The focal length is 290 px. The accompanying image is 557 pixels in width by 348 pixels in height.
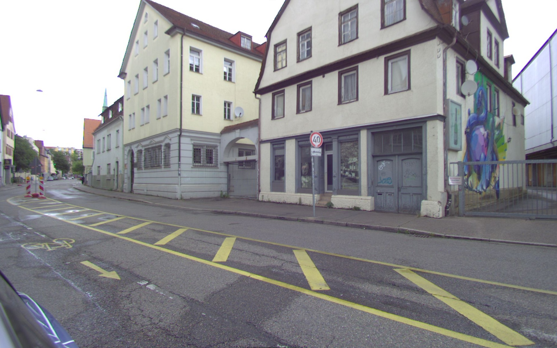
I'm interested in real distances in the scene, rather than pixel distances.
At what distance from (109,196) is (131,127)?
4.75 meters

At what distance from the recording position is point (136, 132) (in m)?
18.9

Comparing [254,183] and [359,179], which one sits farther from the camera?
[254,183]

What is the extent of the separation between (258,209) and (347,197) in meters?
3.91

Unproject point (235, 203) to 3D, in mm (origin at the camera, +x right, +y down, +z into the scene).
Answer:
(-1884, 1420, 13996)

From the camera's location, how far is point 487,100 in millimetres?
20663

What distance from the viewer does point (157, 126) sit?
62.5 feet

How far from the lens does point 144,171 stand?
1857 cm

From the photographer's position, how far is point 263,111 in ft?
51.2

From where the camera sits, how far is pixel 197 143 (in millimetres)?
20596

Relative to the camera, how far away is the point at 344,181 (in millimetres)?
12611

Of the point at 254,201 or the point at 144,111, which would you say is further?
the point at 144,111

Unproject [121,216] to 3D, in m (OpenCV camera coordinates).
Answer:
(-5.07, 1.42, 9.64)

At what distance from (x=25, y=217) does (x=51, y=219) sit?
1.29 metres

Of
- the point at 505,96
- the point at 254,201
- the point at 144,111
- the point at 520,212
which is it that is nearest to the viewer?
the point at 520,212

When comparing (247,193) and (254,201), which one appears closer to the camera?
(254,201)

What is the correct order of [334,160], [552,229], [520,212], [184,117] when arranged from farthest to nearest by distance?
[184,117] > [334,160] > [520,212] > [552,229]

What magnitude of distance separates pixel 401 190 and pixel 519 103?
3233 centimetres

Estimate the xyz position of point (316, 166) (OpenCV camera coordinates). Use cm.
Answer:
(197, -29, 1359)

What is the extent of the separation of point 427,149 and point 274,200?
293 inches

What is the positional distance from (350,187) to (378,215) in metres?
2.49

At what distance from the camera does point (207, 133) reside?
782 inches

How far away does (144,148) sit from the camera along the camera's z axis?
60.7 feet
